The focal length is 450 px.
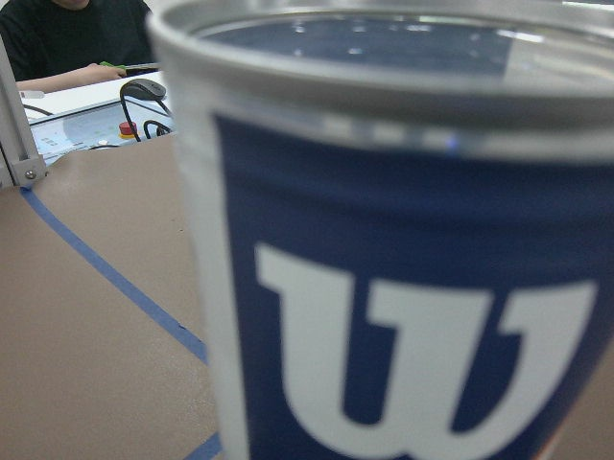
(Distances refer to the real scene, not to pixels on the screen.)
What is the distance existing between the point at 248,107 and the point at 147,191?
1.168 feet

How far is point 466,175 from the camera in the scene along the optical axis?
12.1 cm

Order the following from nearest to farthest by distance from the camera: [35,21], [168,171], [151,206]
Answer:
[151,206], [168,171], [35,21]

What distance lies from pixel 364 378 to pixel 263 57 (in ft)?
0.373

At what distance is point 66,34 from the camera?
1.313 meters

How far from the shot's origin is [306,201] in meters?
0.123

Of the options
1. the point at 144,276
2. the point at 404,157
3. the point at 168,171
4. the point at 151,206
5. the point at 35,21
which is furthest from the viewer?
the point at 35,21

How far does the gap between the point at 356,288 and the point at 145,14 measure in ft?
5.211

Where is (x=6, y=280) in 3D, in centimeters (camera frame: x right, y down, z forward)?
(-22.9, 3.7, 33.8)

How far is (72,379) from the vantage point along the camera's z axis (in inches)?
10.40

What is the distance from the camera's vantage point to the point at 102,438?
0.234 m

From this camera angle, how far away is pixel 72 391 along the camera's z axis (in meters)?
0.258

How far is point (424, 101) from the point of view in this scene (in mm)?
124

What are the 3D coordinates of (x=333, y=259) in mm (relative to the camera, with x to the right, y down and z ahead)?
(7, 8, 125)

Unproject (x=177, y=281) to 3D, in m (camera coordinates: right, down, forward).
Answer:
(-0.099, 0.038, 0.341)

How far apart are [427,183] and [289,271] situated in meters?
0.046

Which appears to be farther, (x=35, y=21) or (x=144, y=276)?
(x=35, y=21)

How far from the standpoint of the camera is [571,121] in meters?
0.141

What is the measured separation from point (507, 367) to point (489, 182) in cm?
6.1

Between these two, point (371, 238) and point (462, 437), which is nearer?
point (371, 238)

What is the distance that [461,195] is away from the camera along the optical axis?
12.2 cm

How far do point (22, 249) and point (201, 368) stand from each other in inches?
8.27

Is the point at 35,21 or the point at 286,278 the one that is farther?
the point at 35,21
